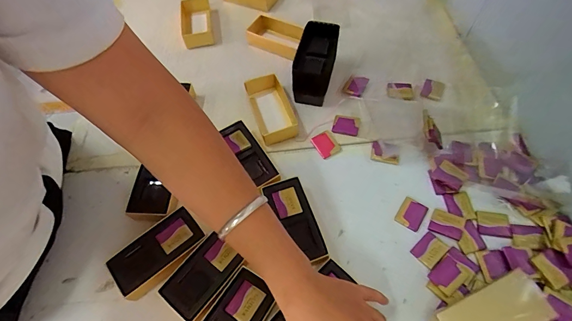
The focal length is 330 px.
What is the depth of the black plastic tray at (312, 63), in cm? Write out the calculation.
Endpoints: (324, 22), (303, 104)
Real size ≈ 13.8 cm
Size in the image = √((324 − 303)² + (104 − 22)²) = 85 px
Distance from the camera = focal length × real size ÷ size in the image = 330 × 13.8 ÷ 85 = 53.6 cm
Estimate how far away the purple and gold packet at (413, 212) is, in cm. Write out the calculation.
Endpoints: (418, 202), (404, 226)
Real size ≈ 3.8 cm
Size in the image = √((418 − 404)² + (226 − 202)²) = 28 px
Distance from the camera = focal length × real size ÷ size in the image = 330 × 3.8 ÷ 28 = 44.8 cm
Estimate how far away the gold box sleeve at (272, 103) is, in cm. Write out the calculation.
Endpoints: (262, 76), (283, 141)
Real size ≈ 11.2 cm
Size in the image = √((283 − 262)² + (141 − 76)²) = 68 px
Distance from the camera = focal length × real size ÷ size in the image = 330 × 11.2 ÷ 68 = 54.4 cm
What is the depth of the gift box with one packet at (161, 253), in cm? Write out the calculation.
Endpoints: (116, 284), (197, 222)
Real size ≈ 13.0 cm
Size in the image = √((197 − 116)² + (284 − 222)²) = 102 px
Distance from the camera = focal length × real size ÷ size in the image = 330 × 13.0 ÷ 102 = 42.1 cm
